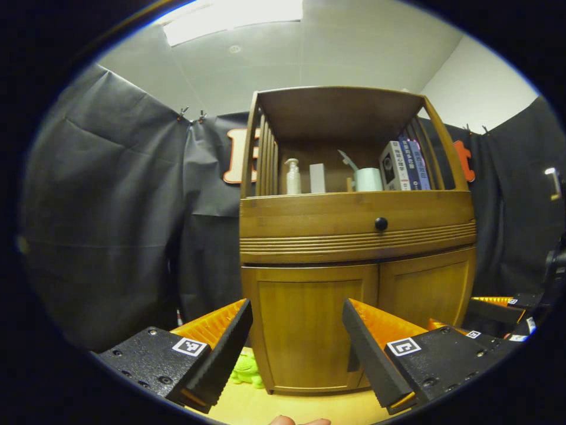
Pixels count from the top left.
Q1. point (362, 185) or point (178, 280) nearer to camera
Tell me briefly.
A1. Checking point (362, 185) against point (178, 280), the one with less depth is point (362, 185).

Q2. Q: distance between point (178, 280) and point (362, 185)? In cm, please. Tell me briefly.
A2. The 3D distance between point (178, 280) and point (362, 185) comes to 74 centimeters.

Q3. which one is more distant point (292, 209) or point (167, 290)
Tell me briefly.
A3. Between point (292, 209) and point (167, 290), the more distant from the lens is point (167, 290).

Q4. Give me the depth of point (409, 206). In cm, please. Tell me briefly.
A4. Point (409, 206) lies at roughly 31 centimeters from the camera.

Q5. I need the actual distance from point (167, 290) to point (373, 200), not the on-screen one. In cm, please. Tell me briefly.
A5. Going straight from point (167, 290) to point (373, 200) covers 73 centimeters.

Q6. Roughly how far is point (292, 209) from point (294, 274) in the actual scene? In cm, please. Tell me briefly.
A6. The distance separating point (292, 209) and point (294, 274) is roughly 14 centimeters.

Q7. What's the distance to point (294, 274) from the camera position? In cm, please. Tell me briefly.
A7. Along the camera's viewing axis, point (294, 274) is 33 centimeters out.

Q8. Could you estimate how far point (373, 200) is from the camera? In cm, please. Tell me briefly.
A8. Seen from the camera, point (373, 200) lies at a depth of 32 centimeters.

